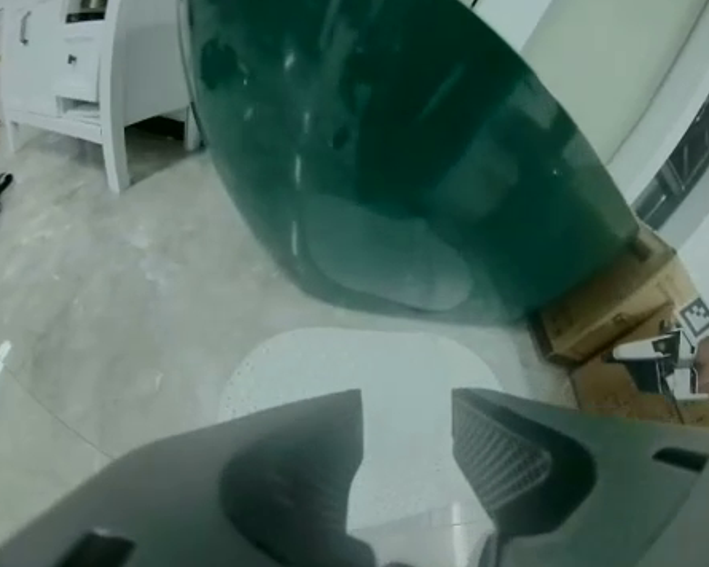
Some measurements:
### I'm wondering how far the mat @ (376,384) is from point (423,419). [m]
0.118 m.

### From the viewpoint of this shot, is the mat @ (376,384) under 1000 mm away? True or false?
True.

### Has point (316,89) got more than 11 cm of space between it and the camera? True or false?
True.

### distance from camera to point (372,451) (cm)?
36.8 cm.

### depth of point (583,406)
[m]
0.552 m.

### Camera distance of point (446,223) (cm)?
33.7 cm.

